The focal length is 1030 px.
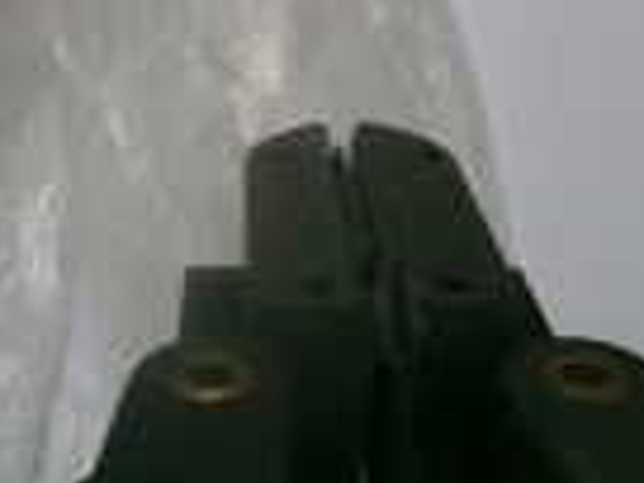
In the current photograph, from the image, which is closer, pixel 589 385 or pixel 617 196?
pixel 589 385

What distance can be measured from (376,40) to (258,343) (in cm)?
9.7

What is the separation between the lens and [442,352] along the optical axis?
0.079 metres

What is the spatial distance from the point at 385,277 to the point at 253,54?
7.8cm

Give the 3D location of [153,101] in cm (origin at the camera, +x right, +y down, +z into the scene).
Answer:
(-2.5, -2.0, 14.8)

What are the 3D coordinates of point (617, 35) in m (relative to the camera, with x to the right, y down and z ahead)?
(0.051, -0.036, 0.179)

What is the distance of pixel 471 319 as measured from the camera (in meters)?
0.079

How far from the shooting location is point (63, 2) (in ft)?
0.522

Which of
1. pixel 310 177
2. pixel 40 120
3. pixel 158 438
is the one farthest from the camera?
pixel 40 120

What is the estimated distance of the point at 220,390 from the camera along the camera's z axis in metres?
0.070

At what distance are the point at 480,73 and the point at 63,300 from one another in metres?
0.081

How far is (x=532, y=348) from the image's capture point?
0.076 meters

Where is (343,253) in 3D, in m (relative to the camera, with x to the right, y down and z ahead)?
(0.002, 0.001, 0.088)

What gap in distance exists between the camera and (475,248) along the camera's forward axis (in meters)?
0.088

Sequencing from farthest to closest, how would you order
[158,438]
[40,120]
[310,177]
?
[40,120], [310,177], [158,438]

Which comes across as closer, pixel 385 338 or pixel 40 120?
pixel 385 338

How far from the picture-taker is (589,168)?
0.165 m

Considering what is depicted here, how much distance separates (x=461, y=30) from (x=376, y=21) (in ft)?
0.056

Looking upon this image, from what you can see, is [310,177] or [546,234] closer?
[310,177]

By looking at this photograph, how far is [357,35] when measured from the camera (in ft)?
0.532

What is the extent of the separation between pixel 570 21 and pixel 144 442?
13.6 centimetres

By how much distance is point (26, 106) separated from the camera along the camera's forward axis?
0.476ft
